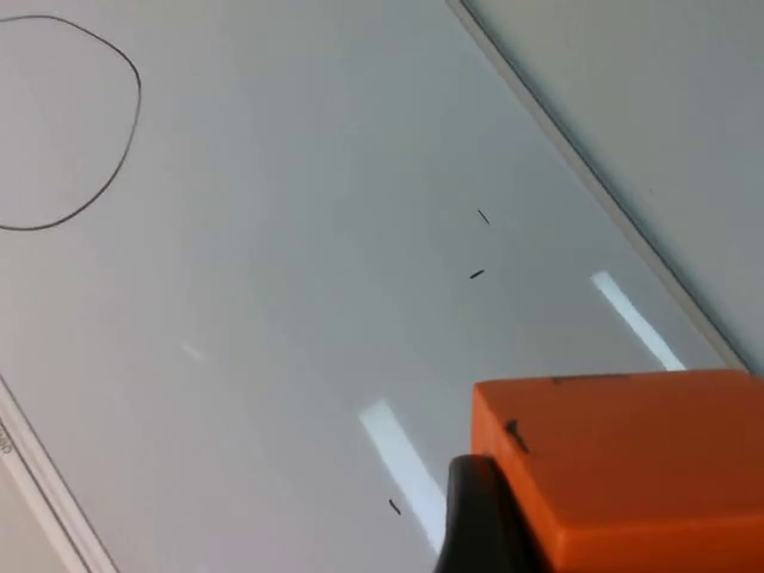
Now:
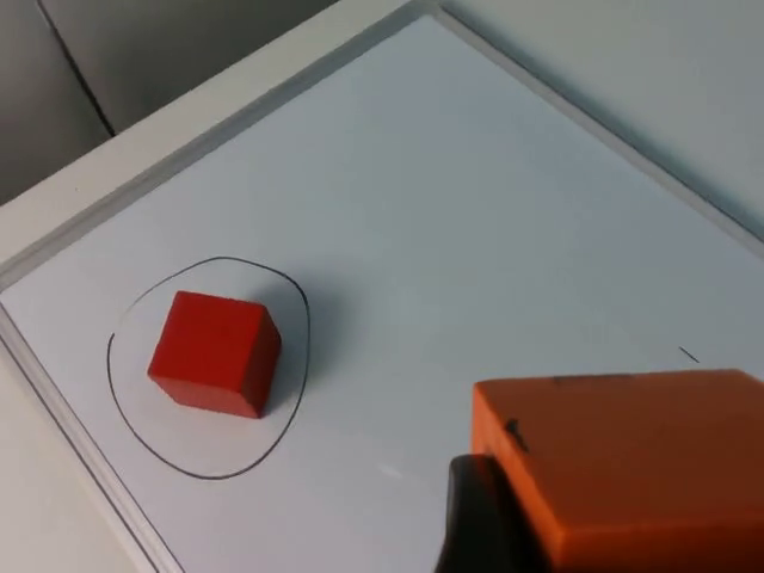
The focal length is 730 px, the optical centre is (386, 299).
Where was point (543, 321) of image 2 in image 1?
[366, 166]
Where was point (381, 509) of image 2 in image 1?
[178, 294]
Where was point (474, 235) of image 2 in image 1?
[319, 75]
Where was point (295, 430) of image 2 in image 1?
[103, 208]
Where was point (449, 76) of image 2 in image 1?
out of view
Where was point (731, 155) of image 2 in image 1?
[555, 70]
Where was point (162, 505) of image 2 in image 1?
out of view
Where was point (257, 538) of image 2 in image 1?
[44, 298]
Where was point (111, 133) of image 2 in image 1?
out of view
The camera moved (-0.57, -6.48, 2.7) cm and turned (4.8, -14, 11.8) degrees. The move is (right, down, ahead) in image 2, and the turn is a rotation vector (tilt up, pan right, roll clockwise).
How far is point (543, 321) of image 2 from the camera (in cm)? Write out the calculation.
In image 1: (366, 166)
Lens distortion: small
Corrected for the turn = (366, 166) rotated by (-4.8, 14, -11.8) degrees = (524, 215)
Parallax in y = 215 - 321 = -106 px
Pixels from centre = 215 - 299 = -84 px
Depth = (focal length · move down - pixels from centre · move ahead) / parallax = (730 · (-6.48) - (-84) · 2.7) / (-106) = (-4730.4 - (-226.8)) / (-106) = -4503.6 / (-106) = 42.5 cm
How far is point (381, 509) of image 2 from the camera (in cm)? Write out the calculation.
In image 1: (178, 294)
Lens distortion: small
Corrected for the turn = (178, 294) rotated by (-4.8, 14, -11.8) degrees = (370, 378)
Parallax in y = 378 - 509 = -131 px
Pixels from centre = 378 - 299 = 79 px
Depth = (focal length · move down - pixels from centre · move ahead) / parallax = (730 · (-6.48) - 79 · 2.7) / (-131) = (-4730.4 - 213.3) / (-131) = -4943.7 / (-131) = 37.7 cm
